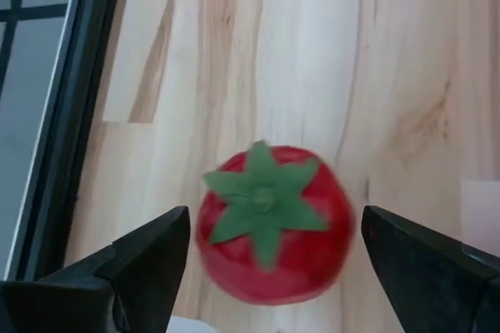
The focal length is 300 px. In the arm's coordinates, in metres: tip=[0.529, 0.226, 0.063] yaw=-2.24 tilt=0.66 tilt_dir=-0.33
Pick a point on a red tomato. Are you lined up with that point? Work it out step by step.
Red tomato: at (273, 222)
Spot straight below the gripper: (276, 222)
Gap right in the image: about 0.001 m
Gap up in the image: about -0.001 m
Image right, in the arm's axes = (cos(yaw), sin(yaw)) = (cos(-2.24), sin(-2.24)) = (-0.620, -0.784)
Image up, in the arm's axes = (-sin(yaw), cos(yaw)) = (0.784, -0.620)
Move = gap right * image right + gap up * image up = 0.001 * (-0.620, -0.784) + (-0.001) * (0.784, -0.620) = (-0.001, 0.000) m
New position = tip + move = (0.529, 0.226) + (-0.001, 0.000) = (0.528, 0.226) m
Length of the move = sqrt((-0.001)^2 + 0.000^2) = 0.001 m
Lined up (within 0.02 m)? 0.001 < 0.02, so yes
